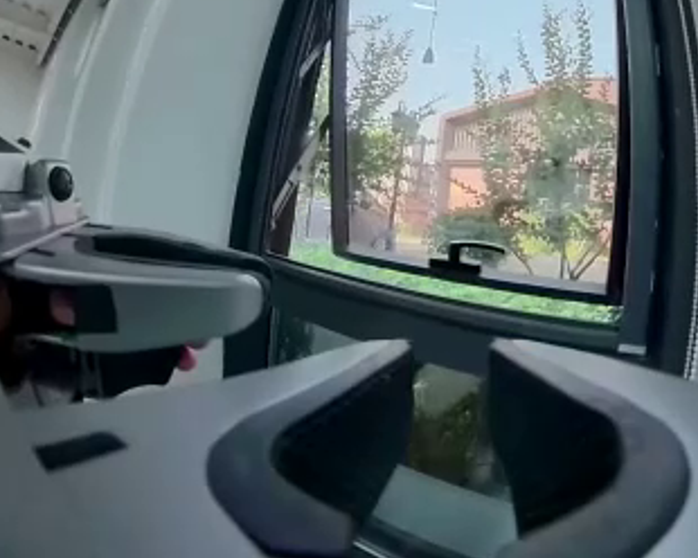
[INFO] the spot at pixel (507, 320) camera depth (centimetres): 41.6
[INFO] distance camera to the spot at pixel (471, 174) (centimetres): 62.2
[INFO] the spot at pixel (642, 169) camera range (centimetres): 28.0
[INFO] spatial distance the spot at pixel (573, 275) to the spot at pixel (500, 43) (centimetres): 48.2
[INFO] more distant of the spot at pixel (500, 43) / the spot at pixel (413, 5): spot at pixel (413, 5)
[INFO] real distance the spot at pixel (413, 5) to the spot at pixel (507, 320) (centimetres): 68.7
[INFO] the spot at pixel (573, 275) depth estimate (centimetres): 55.1
